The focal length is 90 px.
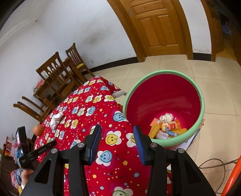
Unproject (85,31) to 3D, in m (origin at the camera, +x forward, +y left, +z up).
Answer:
(1.355, 0.661, 1.424)

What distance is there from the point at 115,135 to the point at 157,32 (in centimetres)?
165.9

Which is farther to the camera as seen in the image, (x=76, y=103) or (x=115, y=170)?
(x=76, y=103)

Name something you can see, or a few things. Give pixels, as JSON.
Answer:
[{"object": "bin", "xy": [202, 103]}]

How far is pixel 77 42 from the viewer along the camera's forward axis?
5.452 ft

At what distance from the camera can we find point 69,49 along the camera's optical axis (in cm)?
151.4

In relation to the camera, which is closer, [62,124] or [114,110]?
[114,110]

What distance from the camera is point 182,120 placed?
35.1 cm

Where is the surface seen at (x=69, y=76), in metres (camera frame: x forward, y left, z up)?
(1.226, 0.737, 0.400)

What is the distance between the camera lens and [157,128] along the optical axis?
1.133ft

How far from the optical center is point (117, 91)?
56.3 cm

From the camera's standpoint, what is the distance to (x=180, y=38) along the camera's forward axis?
97.8cm

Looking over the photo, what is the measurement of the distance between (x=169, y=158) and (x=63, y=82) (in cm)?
142.6

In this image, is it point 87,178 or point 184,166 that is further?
point 87,178

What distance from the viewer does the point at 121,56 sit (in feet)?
5.36

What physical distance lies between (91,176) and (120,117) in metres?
0.15

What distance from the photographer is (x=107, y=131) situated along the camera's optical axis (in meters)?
0.20

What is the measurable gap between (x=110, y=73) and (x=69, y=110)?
1.53 m
